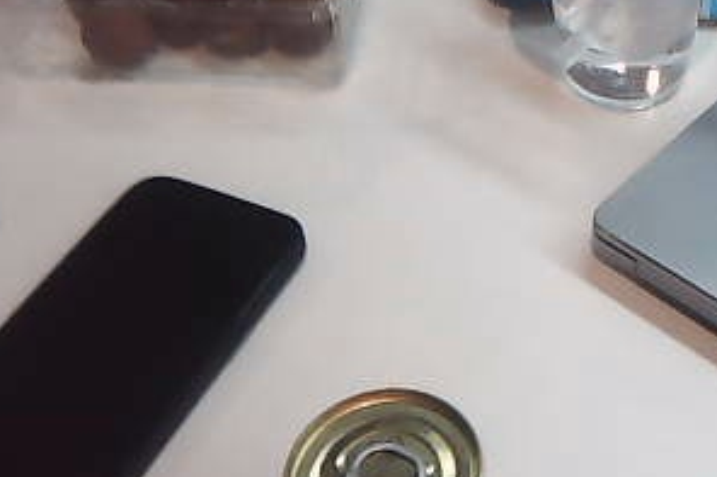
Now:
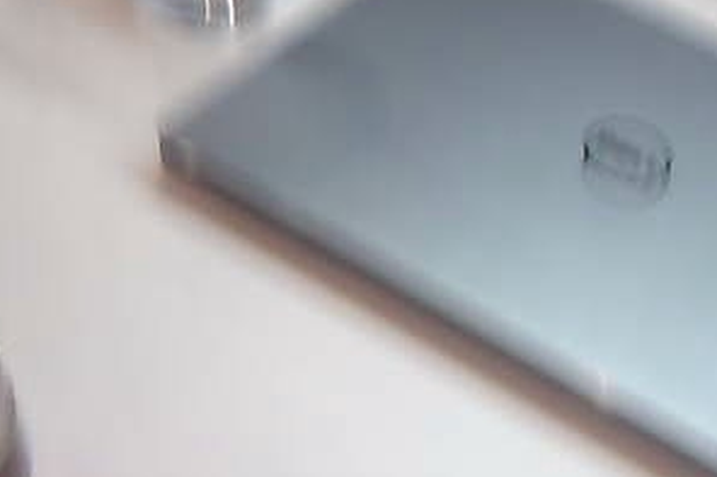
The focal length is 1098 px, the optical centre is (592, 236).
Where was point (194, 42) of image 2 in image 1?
[617, 120]
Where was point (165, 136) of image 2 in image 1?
[600, 230]
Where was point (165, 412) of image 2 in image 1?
out of view
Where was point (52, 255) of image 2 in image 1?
[496, 345]
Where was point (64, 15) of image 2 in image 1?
[495, 97]
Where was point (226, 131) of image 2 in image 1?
[658, 221]
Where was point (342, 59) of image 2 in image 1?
out of view
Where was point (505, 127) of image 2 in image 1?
out of view
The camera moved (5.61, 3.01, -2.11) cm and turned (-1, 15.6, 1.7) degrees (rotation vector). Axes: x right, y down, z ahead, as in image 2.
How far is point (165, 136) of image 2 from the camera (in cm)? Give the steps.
In image 1: (600, 230)
Lens distortion: small
With the camera's turn undone = (600, 230) rotated by (1, -15.6, -1.7) degrees = (294, 214)
Disparity in x = 294 - 165 = 129 px
Pixels from centre = 294 - 592 = -298 px
Depth = (focal length * move right - pixels from centre * move ahead) / disparity = (1098 * 5.61 - (-298) * (-2.11)) / 129 = (6159.78 - 628.78) / 129 = 5531 / 129 = 42.9 cm
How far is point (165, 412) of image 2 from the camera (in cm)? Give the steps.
In image 1: out of view, so can't triangulate
Depth by eye: about 38.2 cm
